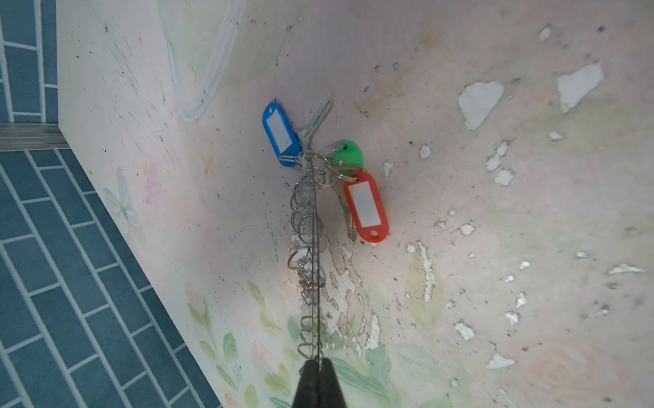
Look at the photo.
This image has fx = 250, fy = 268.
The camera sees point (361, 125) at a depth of 17 cm.
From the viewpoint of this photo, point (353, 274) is 19 cm away.
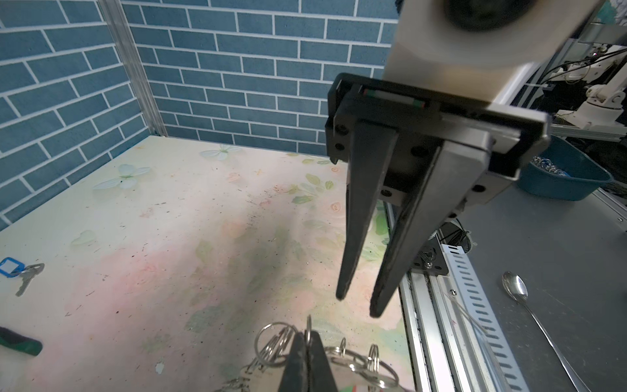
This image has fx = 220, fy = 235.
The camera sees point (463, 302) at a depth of 35 cm.
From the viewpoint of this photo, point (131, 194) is 49 cm away.
